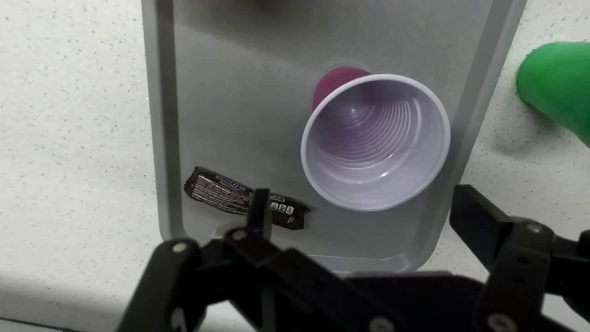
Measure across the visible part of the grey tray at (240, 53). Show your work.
True size ≈ 30.4 cm
Edge pixels: (153, 136), (475, 136)
Size in pixels = 475 − 153 = 322 px
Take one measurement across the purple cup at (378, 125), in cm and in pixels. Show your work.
True size ≈ 9.2 cm
Edge pixels: (362, 211), (389, 74)
Size in pixels = √((389 − 362)² + (211 − 74)²) = 140 px
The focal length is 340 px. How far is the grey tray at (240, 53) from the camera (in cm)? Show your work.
Depth = focal length × true size ÷ size in pixels = 340 × 30.4 ÷ 322 = 32.1 cm
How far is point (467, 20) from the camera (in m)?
0.290
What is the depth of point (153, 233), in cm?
38.2
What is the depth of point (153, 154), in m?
0.320
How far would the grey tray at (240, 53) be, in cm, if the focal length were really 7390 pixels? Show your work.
Depth = focal length × true size ÷ size in pixels = 7390 × 30.4 ÷ 322 = 697.7 cm
